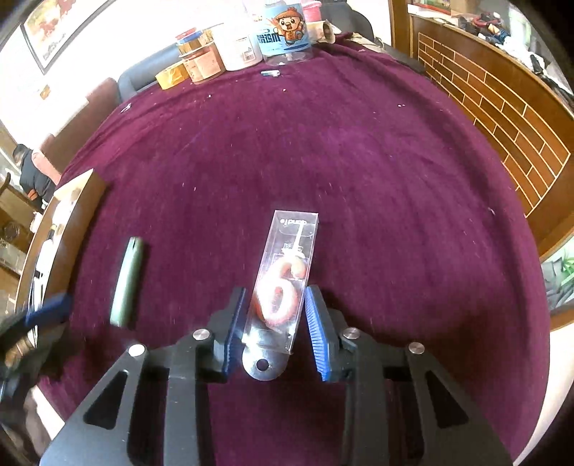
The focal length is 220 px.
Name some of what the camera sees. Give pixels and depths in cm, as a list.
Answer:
- lighter (127,281): 15.5 cm
- red number-six candle (283,283): 11.4 cm

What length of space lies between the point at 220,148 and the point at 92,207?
0.21 metres

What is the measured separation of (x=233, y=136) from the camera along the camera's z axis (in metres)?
0.23

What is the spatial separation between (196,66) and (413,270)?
50.3 cm

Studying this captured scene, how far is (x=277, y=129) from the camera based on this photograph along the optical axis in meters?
0.21

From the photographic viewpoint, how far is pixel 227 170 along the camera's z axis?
20.0 centimetres

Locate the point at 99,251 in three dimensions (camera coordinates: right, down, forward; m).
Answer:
(-0.203, 0.018, 0.196)

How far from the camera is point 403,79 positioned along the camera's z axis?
0.19m

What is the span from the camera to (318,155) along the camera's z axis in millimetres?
183

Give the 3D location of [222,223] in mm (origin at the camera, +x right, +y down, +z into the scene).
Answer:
(-41, -10, 170)

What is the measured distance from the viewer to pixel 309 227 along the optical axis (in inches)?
5.36

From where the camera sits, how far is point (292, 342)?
0.332 feet

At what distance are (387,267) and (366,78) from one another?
0.28 metres

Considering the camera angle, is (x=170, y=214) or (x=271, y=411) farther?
(x=170, y=214)

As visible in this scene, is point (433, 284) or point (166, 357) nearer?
point (166, 357)

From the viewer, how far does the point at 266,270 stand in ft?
0.40

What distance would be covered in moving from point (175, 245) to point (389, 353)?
167 mm

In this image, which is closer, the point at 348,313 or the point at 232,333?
the point at 232,333
